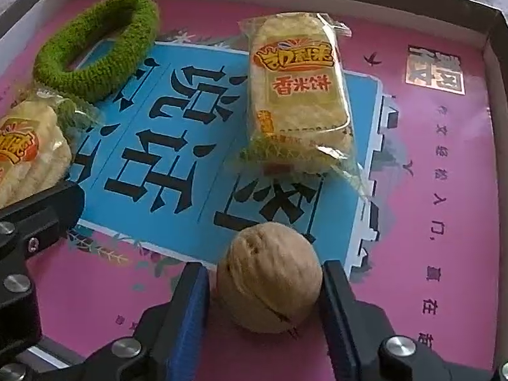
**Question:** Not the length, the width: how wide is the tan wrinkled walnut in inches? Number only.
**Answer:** 1.1

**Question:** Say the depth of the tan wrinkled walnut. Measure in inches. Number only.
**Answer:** 4.1

